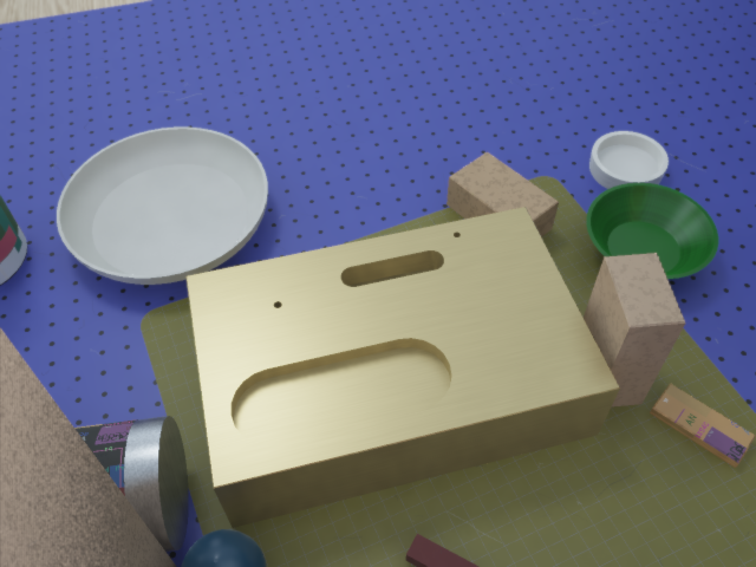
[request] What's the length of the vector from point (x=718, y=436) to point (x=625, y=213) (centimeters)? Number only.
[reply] 16.3
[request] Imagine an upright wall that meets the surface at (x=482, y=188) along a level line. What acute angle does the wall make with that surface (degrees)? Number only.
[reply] 90
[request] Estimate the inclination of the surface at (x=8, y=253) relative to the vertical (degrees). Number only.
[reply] 0
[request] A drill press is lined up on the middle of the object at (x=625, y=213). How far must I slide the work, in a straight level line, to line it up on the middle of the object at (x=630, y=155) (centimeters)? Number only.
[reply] 7.7
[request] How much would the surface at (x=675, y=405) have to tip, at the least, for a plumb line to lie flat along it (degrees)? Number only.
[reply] 90
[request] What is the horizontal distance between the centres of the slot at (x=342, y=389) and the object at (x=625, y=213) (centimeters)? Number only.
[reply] 23.1
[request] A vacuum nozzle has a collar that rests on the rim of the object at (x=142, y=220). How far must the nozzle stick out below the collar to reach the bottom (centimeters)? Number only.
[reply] 2.1
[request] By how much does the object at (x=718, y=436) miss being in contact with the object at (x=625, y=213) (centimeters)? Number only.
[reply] 6.4
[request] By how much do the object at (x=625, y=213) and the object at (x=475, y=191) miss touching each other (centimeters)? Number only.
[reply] 1.9
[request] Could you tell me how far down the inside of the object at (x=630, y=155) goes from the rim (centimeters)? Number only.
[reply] 1.0
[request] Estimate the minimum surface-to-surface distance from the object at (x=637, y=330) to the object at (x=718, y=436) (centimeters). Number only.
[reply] 0.6
